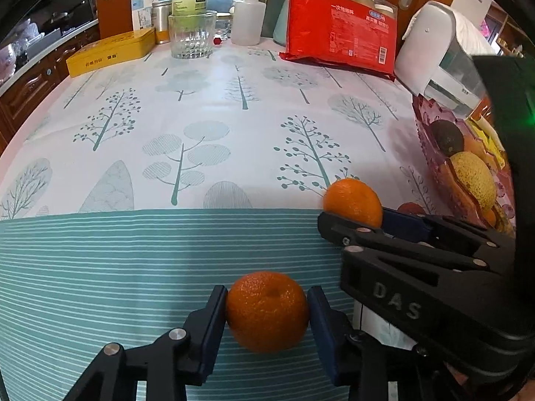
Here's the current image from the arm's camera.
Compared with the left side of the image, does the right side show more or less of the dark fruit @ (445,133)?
More.

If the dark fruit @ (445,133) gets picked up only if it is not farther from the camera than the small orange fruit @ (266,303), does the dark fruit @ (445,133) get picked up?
No.

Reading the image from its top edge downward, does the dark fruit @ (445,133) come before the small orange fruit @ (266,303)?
Yes.

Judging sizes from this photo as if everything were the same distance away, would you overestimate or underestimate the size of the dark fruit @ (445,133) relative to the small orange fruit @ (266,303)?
Underestimate.

